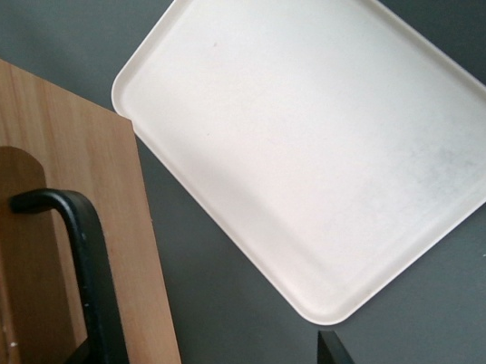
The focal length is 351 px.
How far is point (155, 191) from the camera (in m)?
0.424
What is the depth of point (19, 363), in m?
0.126
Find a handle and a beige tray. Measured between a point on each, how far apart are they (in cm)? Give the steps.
Handle: pixel (94, 270), depth ≈ 12.1 cm
Beige tray: pixel (320, 153), depth ≈ 36.2 cm
Offset across the image ≈ 16.3 cm
Depth offset = 36.2 - 12.1 = 24.1 cm
Straight-line distance = sqrt(offset across the image^2 + depth offset^2) = sqrt(16.3^2 + 24.1^2) = 29.1 cm
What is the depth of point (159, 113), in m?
0.417
